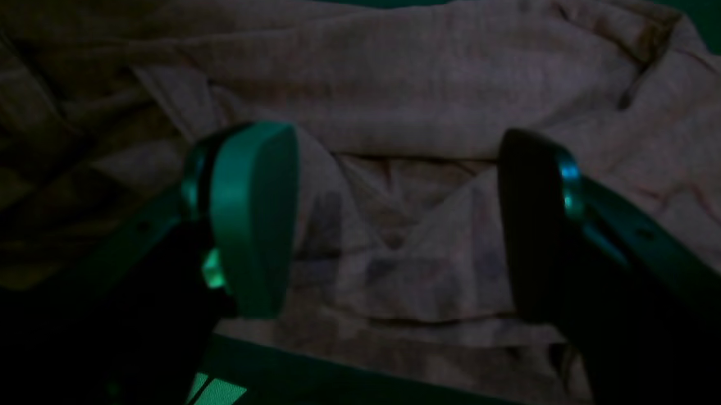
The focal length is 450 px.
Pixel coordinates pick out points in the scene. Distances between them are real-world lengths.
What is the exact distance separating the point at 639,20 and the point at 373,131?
0.123 m

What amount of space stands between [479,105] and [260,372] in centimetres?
17.1

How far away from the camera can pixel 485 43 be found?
0.195m

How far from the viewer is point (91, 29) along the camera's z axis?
9.72 inches

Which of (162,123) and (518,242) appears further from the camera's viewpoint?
(162,123)

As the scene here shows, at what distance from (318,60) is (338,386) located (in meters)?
0.159

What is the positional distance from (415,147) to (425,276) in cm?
5.7

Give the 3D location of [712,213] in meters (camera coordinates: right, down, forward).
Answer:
(0.144, 0.005, 0.173)

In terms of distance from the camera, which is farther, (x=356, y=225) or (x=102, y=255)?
(x=356, y=225)

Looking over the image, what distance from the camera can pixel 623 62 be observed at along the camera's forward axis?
0.183 m

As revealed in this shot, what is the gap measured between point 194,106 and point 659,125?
8.30 inches

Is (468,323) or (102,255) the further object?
(468,323)

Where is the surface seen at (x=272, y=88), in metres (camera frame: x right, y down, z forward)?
(-0.042, -0.055, 0.221)

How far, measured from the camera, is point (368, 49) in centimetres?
20.6

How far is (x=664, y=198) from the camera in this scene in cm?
17.6

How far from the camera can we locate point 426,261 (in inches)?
7.69

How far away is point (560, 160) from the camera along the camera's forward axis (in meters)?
0.080

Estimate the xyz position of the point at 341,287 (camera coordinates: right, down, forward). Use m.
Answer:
(-0.008, 0.038, 0.205)

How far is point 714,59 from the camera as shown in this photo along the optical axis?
0.173 meters

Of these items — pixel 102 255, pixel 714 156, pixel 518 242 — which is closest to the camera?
pixel 102 255

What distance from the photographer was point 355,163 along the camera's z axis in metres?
0.209

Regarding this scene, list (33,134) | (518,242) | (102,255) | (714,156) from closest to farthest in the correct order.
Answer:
(102,255) < (518,242) < (714,156) < (33,134)

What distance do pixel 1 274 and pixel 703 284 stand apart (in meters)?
0.323
